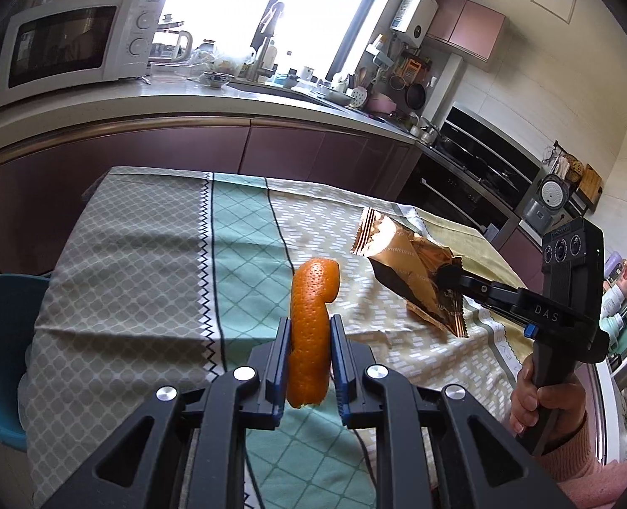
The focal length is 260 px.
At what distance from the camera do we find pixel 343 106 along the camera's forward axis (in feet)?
4.664

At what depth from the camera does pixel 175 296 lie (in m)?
0.203

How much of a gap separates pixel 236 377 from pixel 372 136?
4.300 ft

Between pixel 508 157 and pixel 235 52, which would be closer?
pixel 235 52

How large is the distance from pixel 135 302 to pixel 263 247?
0.514ft

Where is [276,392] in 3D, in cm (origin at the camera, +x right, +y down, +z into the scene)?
(-1.2, 4.4, 7.4)

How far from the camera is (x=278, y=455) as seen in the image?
0.139 metres

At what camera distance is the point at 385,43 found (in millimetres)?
1410

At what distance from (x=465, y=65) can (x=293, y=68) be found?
1699 mm

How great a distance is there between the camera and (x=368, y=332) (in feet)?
0.811

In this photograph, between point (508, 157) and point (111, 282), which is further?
point (508, 157)

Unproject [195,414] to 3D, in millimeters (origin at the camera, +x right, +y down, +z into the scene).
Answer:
(-36, 49, 61)

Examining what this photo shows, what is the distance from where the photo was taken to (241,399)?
69 mm

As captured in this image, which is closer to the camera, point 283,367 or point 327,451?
point 283,367

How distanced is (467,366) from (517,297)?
7.03 inches

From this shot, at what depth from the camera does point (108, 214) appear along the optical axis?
230mm

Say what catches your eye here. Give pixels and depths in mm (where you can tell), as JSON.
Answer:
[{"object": "table", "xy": [139, 256], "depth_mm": 213}, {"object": "crumpled copper snack wrapper", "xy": [394, 248], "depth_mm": 183}, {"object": "microwave", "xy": [68, 43]}]

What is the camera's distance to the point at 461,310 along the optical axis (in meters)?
0.186
